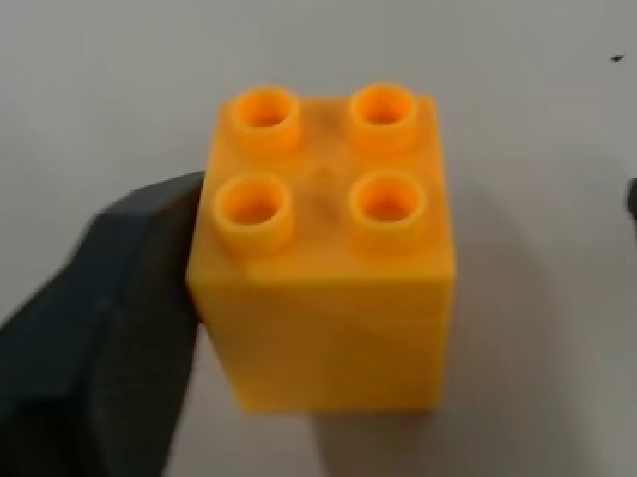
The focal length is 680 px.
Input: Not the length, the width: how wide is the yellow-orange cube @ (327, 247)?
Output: Maybe 3.1 cm.
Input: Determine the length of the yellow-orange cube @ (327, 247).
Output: Around 4.6 cm, longest side.
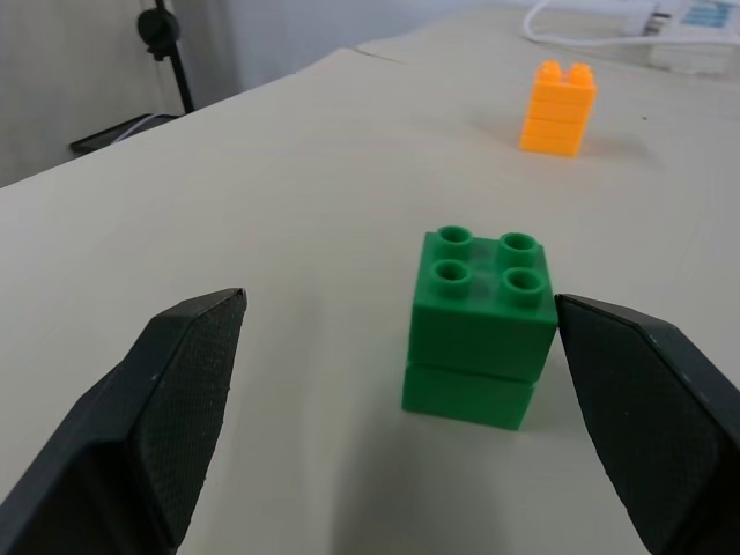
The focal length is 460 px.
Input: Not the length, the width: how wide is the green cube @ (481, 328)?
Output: Maybe 3.0 cm.
